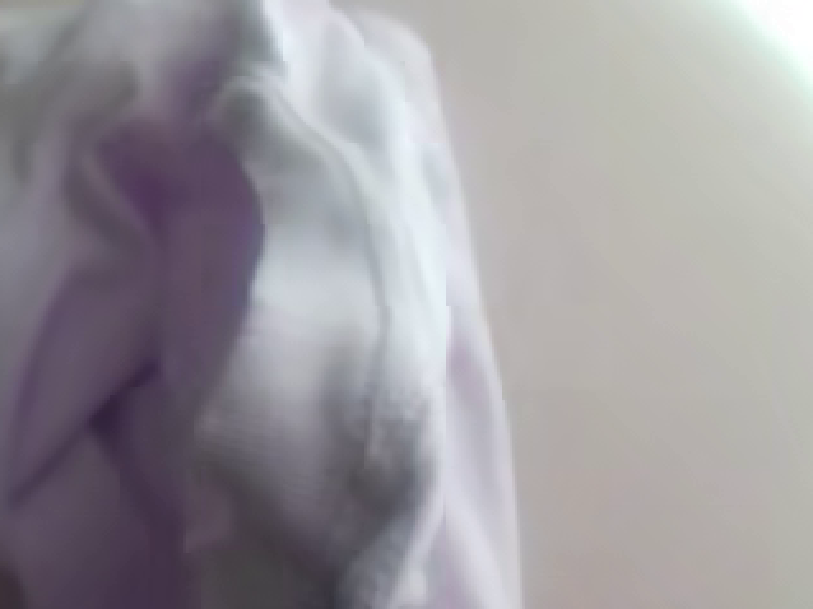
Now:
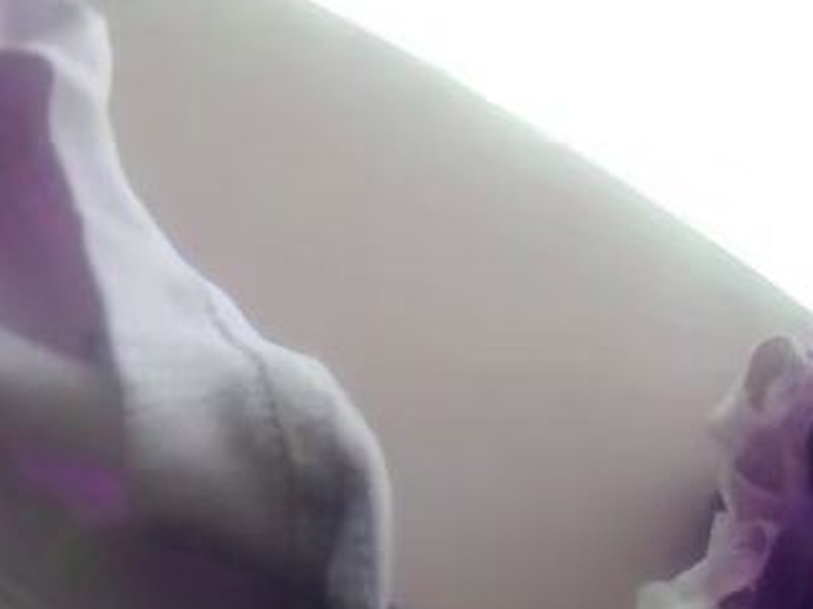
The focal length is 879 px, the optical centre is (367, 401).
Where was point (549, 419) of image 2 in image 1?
out of view
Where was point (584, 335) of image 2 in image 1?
out of view
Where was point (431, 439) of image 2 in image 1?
out of view
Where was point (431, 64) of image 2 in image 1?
out of view
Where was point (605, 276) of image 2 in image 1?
out of view
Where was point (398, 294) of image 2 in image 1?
out of view
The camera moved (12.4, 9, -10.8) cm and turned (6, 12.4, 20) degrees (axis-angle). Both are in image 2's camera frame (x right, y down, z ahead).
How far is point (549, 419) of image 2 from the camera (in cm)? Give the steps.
Match in image 1: out of view, so can't triangulate
Estimated depth ≈ 44.9 cm
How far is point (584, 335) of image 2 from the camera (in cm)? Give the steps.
Match in image 1: out of view, so can't triangulate
Estimated depth ≈ 48.3 cm
